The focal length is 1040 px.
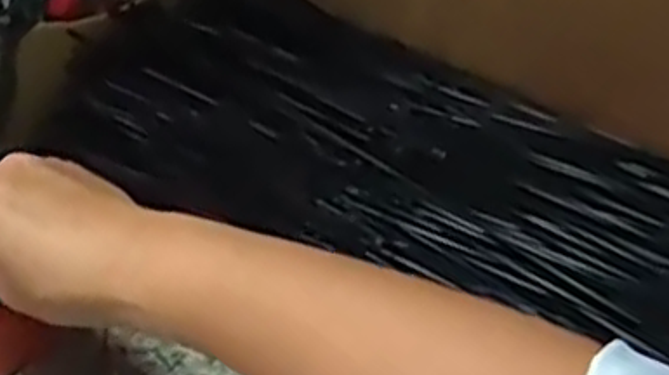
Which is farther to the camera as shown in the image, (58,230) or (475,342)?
(58,230)

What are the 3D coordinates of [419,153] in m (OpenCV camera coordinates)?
(0.055, -0.022, 0.694)

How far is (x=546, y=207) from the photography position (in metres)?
0.668

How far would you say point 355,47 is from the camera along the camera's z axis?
2.531 ft

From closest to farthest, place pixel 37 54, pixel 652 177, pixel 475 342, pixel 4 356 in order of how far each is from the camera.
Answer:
pixel 475 342, pixel 4 356, pixel 652 177, pixel 37 54

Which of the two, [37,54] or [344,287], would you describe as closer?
[344,287]

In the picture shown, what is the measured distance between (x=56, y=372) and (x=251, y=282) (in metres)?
0.196

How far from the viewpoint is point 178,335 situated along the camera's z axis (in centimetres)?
41.3

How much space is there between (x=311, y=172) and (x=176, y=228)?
0.866 ft

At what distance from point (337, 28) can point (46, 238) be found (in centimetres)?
40.2

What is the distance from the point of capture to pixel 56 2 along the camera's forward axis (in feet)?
2.531

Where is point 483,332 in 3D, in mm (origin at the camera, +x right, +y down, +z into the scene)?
(54, 53, 386)

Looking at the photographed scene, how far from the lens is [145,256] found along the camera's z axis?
417 mm

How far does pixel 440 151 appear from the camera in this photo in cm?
69.9

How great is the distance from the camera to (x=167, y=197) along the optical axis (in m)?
0.701

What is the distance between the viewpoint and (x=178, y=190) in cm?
69.7

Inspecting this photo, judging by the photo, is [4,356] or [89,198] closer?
[89,198]

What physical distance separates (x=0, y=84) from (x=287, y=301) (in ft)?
1.394

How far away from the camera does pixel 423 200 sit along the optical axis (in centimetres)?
66.1

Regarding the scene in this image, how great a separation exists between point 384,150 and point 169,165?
14.4cm

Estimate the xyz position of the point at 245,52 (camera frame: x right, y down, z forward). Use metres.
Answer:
(-0.066, -0.099, 0.770)

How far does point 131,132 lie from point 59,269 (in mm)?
287

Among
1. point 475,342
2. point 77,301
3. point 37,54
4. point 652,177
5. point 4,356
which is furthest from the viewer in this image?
point 37,54
